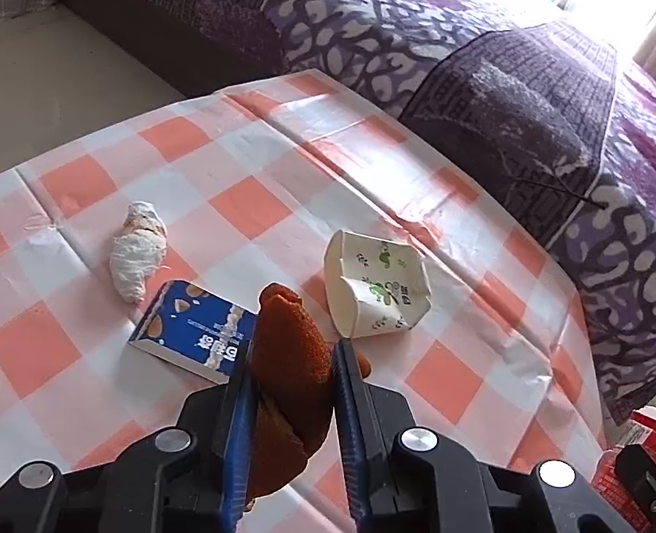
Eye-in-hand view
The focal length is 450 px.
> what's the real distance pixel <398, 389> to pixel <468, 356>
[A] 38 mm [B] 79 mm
B
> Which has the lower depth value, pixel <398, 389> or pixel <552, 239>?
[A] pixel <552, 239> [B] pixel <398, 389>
B
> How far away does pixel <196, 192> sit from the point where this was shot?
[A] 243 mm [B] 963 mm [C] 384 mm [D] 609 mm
C
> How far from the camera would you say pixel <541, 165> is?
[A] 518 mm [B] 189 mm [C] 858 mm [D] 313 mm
A
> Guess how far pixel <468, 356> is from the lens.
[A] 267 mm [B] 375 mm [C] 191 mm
B
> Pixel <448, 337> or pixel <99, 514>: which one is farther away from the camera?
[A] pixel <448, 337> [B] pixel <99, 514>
A
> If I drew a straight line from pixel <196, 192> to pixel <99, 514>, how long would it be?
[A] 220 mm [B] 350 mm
B
